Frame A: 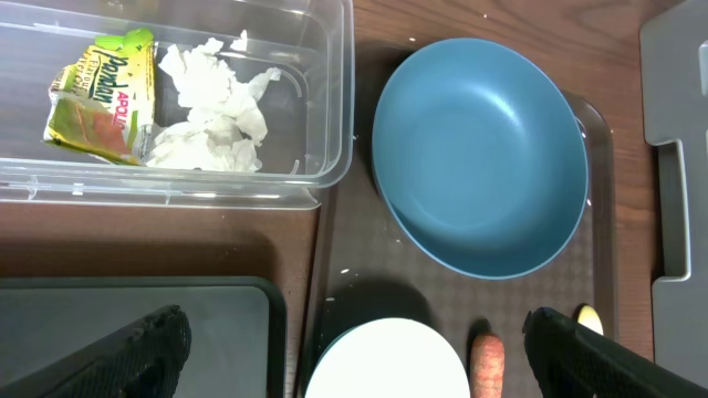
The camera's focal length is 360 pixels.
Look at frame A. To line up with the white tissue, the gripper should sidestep left.
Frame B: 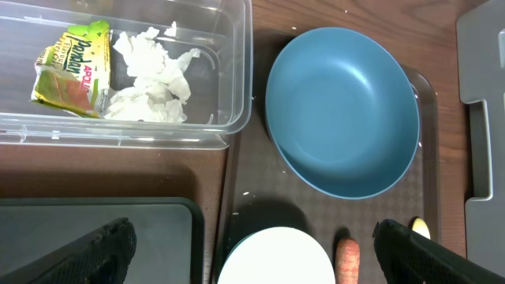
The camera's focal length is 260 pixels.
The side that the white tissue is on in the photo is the left.
